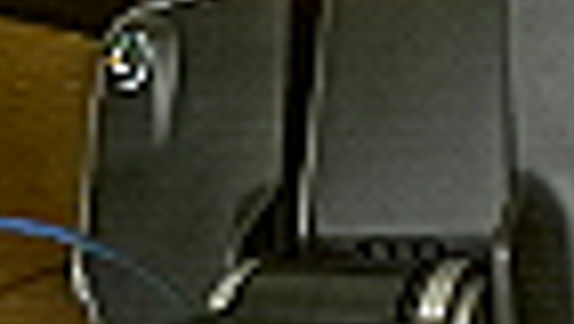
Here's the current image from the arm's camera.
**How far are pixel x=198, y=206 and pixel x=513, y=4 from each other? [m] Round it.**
About 0.31 m

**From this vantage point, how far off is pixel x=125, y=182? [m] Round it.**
About 0.70 m

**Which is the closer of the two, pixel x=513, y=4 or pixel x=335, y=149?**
Pixel x=513, y=4

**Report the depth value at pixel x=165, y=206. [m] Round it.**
About 0.66 m

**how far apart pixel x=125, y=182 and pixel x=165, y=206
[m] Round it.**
About 0.06 m

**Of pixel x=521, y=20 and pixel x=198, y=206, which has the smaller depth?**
Pixel x=521, y=20

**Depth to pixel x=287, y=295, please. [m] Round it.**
About 0.45 m

